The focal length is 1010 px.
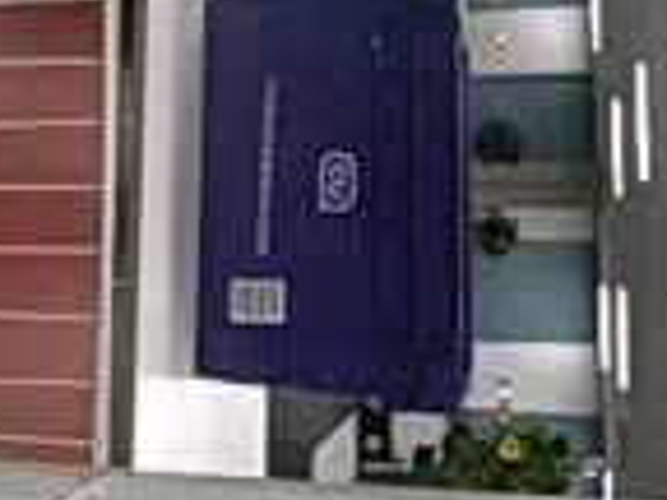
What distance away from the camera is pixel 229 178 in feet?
4.211

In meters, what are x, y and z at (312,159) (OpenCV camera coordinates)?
(-0.029, -0.113, 1.253)

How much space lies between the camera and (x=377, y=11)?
4.060 ft

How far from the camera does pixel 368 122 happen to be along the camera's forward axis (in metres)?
1.236

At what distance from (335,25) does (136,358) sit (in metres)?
0.479

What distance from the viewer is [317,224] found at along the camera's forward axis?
124.7 cm

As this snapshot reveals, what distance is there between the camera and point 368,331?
1.222 m

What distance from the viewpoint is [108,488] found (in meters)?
0.401

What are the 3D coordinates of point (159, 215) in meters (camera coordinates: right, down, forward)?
(-0.206, -0.041, 1.169)

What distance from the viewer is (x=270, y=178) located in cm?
126.7

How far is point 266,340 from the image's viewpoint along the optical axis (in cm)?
125.5

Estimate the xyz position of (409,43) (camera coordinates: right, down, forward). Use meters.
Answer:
(0.090, -0.252, 1.225)

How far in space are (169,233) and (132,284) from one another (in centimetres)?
10.2

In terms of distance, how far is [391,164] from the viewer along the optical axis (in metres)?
1.225
